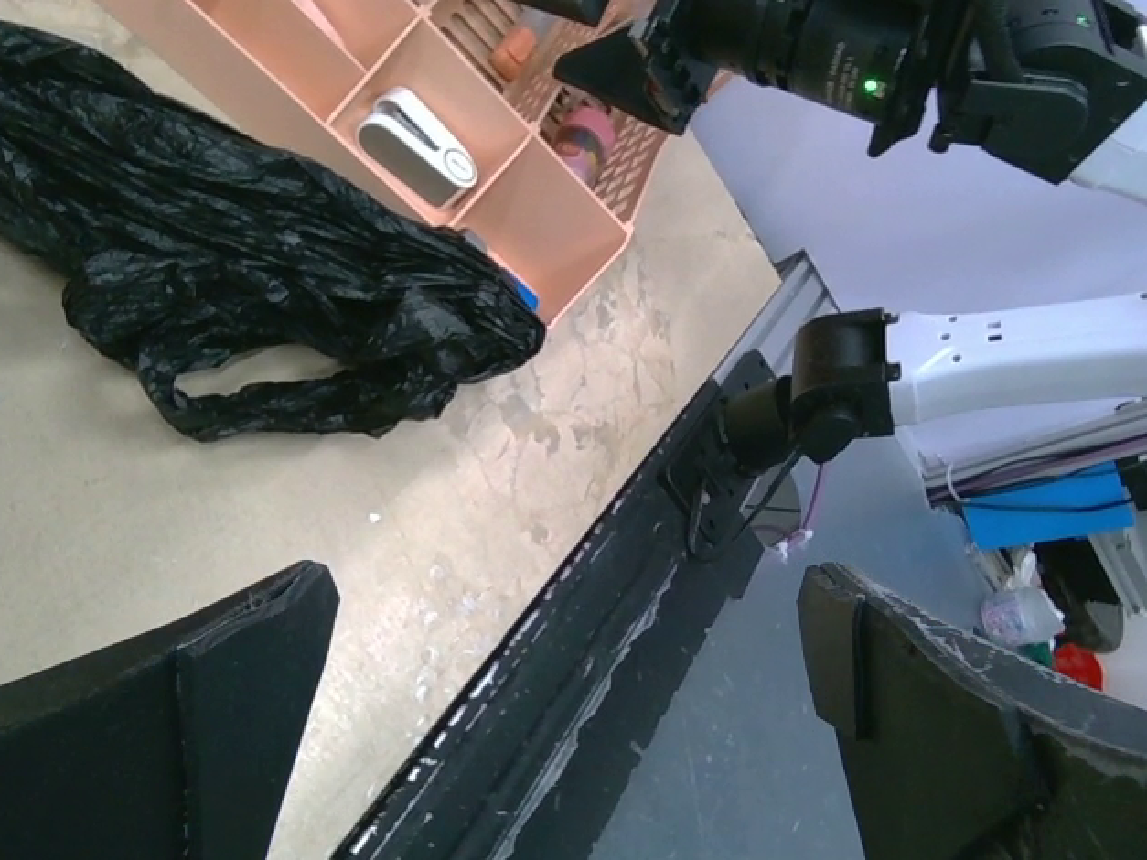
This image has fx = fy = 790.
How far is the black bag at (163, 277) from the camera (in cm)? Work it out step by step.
Physical size: about 10.3 cm
Edge pixels: (121, 363), (236, 132)
Apparent size = sqrt((236 - 121)^2 + (363 - 132)^2) = 258 px
Depth = focal length * physical size / apparent size = 790 * 10.3 / 258 = 31.5 cm
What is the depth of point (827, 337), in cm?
54.2
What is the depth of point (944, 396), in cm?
50.7
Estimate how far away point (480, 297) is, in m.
0.371
